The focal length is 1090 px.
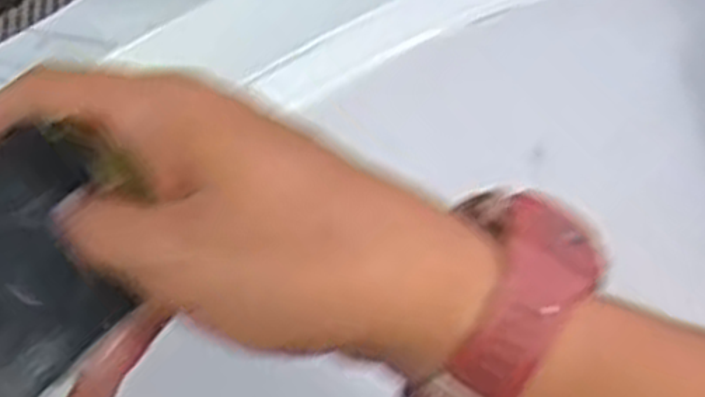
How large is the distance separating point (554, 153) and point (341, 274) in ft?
1.313

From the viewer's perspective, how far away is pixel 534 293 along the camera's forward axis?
0.301 m

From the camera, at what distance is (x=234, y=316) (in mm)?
299

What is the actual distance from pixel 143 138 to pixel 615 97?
17.46 inches

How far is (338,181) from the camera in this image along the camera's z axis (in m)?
0.308

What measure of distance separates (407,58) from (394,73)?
0.039 ft

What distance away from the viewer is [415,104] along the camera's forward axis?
0.654 metres

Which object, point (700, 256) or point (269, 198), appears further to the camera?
point (700, 256)

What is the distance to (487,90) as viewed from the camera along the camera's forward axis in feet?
2.159

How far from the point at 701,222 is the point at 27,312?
503 mm

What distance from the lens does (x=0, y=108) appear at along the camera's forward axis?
335mm

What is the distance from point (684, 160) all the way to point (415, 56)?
0.696 ft

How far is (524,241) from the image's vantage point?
0.310 metres

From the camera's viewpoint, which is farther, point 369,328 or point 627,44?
point 627,44

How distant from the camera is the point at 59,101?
0.325m

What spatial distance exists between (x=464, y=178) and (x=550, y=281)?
14.18 inches

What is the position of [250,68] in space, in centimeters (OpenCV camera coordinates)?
(-6.6, -8.5, 71.0)

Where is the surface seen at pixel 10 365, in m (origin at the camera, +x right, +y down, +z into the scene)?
(-0.113, 0.055, 0.364)

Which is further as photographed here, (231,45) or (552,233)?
(231,45)

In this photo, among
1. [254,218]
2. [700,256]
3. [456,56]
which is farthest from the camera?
[700,256]

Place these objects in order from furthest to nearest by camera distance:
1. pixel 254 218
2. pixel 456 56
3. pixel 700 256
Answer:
pixel 700 256 > pixel 456 56 > pixel 254 218

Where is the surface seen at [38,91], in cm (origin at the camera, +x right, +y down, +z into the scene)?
(-9.3, -3.2, 32.8)

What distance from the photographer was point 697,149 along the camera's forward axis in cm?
74.2
